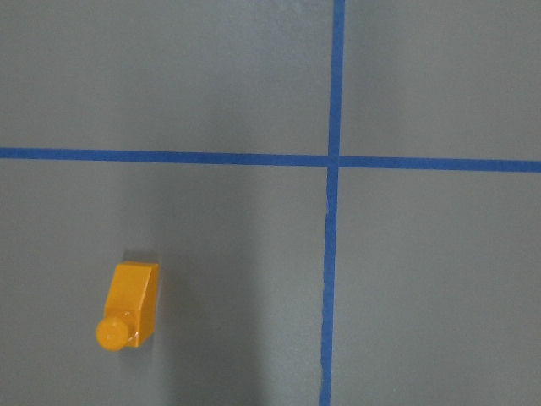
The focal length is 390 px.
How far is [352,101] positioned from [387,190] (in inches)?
3.27

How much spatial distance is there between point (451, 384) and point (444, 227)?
138 millimetres

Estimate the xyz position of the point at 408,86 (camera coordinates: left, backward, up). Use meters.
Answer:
(-0.118, -0.338, 0.099)

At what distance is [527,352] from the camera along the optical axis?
0.34m

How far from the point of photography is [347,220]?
0.34m

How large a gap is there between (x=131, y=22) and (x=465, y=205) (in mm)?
336

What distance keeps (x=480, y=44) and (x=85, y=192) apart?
0.37 metres

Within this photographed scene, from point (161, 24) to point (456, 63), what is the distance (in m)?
0.26

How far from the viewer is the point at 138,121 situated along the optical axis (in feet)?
1.15

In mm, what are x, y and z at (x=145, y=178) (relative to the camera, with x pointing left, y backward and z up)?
(113, -351, 21)

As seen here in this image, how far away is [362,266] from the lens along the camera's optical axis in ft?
1.13

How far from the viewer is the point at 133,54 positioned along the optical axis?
1.145 feet

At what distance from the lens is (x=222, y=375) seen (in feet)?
1.15

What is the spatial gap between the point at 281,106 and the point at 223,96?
0.170 ft

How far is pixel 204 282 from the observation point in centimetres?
35.1

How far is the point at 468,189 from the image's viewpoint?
0.34 m

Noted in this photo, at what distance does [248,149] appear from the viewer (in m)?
0.35

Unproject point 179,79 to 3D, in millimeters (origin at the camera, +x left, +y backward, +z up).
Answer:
(82, -348, 109)
